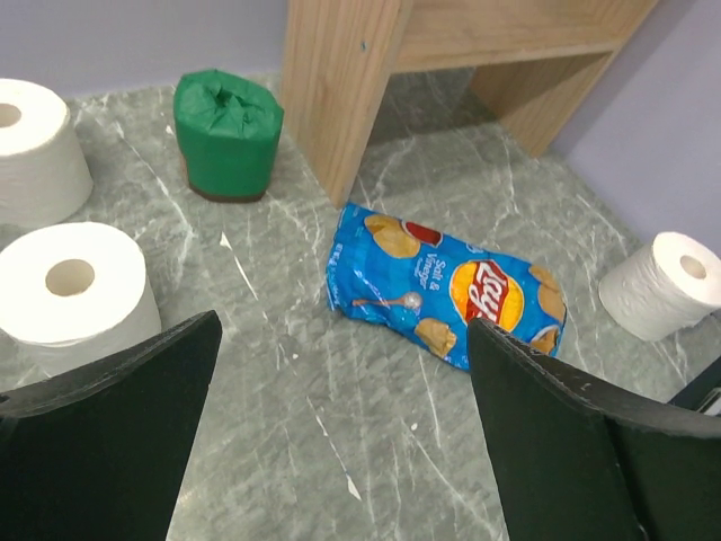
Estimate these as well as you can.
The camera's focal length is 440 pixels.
Using column numbers that increase to the right, is the column of the green-wrapped paper towel roll at <229, 118> the bigger number compared with the white roll at <46, 183>? yes
After turning the image 90 degrees clockwise, is the green-wrapped paper towel roll at <229, 118> above or below the white roll at <46, 183>? below
